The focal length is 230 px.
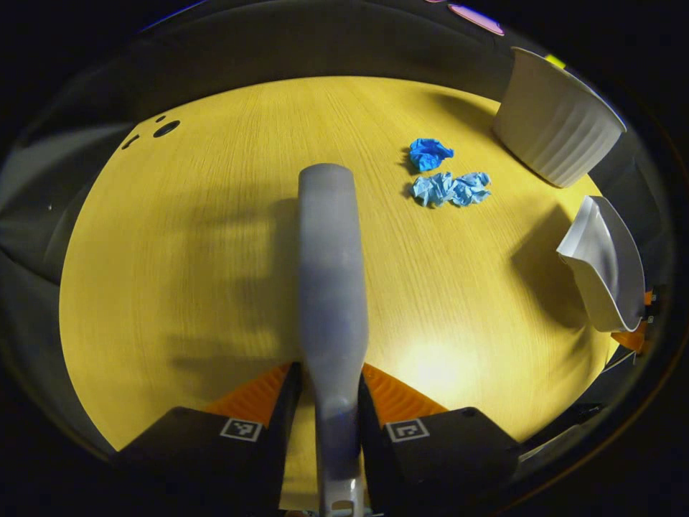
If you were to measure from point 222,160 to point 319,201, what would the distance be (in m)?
0.167

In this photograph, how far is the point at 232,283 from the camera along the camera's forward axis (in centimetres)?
15.8

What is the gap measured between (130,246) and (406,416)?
0.932ft

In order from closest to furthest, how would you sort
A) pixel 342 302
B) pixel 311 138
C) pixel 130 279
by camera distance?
pixel 342 302 < pixel 130 279 < pixel 311 138

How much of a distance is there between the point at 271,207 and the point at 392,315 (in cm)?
14.0

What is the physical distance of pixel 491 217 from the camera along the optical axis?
0.199 meters

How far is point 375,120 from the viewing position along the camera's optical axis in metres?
0.243

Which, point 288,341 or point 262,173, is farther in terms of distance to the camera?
point 262,173

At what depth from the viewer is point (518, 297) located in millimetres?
167

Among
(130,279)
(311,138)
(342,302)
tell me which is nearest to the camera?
(342,302)

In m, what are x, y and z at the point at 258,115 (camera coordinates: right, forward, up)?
(-0.111, 0.239, 0.222)

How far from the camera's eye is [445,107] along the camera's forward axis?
28.7 cm

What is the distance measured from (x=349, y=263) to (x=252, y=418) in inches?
3.81

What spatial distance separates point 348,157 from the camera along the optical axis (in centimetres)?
21.4

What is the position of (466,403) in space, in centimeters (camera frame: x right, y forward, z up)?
(10.2, 13.0, -13.0)

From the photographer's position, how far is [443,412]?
0.069 meters

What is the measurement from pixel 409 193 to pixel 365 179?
1.70 inches

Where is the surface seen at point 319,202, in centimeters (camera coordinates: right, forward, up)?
(-1.4, 12.7, 3.7)

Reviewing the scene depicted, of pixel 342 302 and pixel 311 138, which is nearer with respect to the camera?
pixel 342 302

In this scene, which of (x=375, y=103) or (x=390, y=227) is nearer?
(x=390, y=227)

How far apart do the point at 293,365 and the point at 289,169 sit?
0.636 ft

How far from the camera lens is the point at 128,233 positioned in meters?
0.169

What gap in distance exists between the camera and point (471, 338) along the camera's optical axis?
0.499 feet
